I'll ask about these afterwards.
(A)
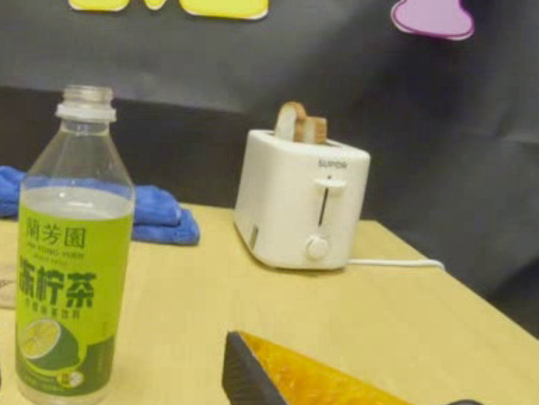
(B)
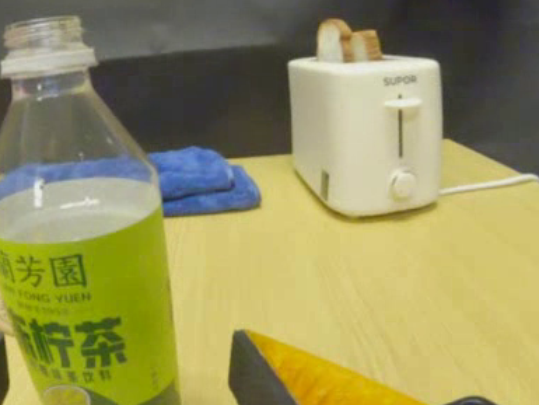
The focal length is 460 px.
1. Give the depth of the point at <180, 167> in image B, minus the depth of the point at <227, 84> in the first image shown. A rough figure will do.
-18 centimeters
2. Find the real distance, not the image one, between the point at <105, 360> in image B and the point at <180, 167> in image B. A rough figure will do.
41 centimeters
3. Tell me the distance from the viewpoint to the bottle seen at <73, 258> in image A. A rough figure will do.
19 centimeters
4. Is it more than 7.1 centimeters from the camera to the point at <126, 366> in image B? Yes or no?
yes
